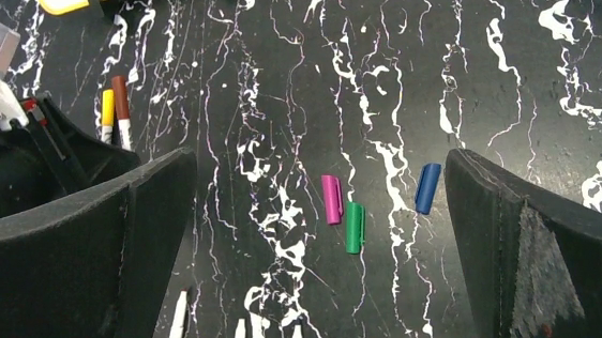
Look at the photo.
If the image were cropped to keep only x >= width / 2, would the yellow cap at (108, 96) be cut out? yes
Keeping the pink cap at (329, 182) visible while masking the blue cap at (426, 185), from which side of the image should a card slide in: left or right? right
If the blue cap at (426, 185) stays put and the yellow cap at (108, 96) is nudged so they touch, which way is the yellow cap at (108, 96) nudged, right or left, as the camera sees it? right
